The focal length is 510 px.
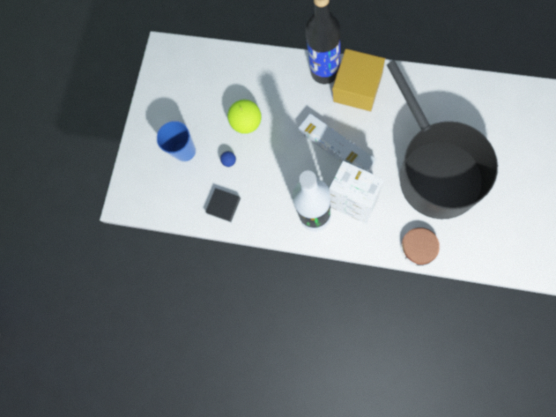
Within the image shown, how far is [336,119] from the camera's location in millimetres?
1251

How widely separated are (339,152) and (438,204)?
0.26 meters

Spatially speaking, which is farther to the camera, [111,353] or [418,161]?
[111,353]

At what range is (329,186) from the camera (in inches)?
47.73

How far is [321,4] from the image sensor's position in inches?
39.47

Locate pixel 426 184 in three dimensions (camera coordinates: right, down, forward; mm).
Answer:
(352, -57, 1181)

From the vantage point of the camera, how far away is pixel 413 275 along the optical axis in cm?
179.4

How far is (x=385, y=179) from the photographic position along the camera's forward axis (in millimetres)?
1200

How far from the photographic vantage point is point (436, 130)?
113.7 centimetres

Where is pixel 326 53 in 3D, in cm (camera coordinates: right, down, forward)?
(10.9, -34.9, 113.4)

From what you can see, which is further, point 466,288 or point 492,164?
point 466,288

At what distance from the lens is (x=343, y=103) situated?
4.100 feet

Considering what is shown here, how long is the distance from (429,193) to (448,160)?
93 millimetres

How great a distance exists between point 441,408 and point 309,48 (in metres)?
1.26

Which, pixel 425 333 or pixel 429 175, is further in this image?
pixel 425 333

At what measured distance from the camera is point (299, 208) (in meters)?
1.01

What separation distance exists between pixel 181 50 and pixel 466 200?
0.82 metres
